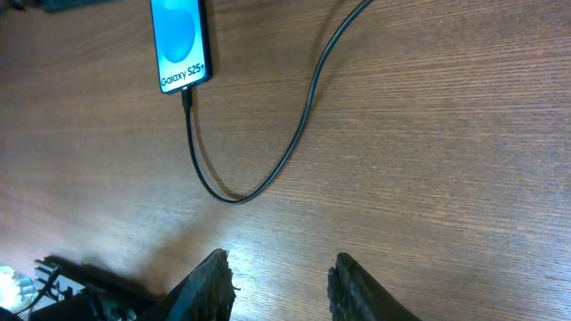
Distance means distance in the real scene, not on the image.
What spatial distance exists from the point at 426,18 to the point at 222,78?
185 millimetres

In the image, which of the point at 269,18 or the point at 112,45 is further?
the point at 112,45

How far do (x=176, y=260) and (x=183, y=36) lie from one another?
25.3 centimetres

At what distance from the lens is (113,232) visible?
401 millimetres

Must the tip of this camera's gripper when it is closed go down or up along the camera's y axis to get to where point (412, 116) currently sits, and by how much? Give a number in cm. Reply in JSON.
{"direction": "up", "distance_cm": 6.6}

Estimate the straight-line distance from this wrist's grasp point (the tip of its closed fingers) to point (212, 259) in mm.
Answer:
24

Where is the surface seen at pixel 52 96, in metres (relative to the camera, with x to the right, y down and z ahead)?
(-0.381, -0.104, 0.472)

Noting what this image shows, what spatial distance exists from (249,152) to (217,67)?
3.71 inches

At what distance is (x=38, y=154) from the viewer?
0.507 metres

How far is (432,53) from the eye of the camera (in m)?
0.198

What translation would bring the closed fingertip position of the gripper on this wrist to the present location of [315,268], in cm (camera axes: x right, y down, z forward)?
(2.8, 6.0, 15.5)

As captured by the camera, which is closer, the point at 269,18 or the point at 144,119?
the point at 269,18

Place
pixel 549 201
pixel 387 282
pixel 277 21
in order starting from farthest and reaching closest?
pixel 277 21
pixel 387 282
pixel 549 201

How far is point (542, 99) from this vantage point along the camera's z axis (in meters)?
0.171

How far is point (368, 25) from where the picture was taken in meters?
0.218

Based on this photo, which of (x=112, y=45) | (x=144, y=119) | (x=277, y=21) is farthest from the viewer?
(x=112, y=45)

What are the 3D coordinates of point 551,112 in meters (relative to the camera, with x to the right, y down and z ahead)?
(0.158, -0.028, 0.169)

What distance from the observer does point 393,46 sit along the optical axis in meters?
0.210

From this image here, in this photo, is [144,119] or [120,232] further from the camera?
[120,232]

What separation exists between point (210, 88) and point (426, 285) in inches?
10.22

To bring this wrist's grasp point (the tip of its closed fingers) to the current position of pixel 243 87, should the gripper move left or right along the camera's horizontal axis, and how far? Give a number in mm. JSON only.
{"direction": "left", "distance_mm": 38}

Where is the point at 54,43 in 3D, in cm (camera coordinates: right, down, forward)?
(-36.6, -18.7, 46.0)

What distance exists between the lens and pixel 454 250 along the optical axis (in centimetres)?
19.7

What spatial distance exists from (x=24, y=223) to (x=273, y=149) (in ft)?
1.896

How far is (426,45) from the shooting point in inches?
7.84

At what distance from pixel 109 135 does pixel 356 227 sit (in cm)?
35.0

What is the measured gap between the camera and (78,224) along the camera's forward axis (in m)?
0.449
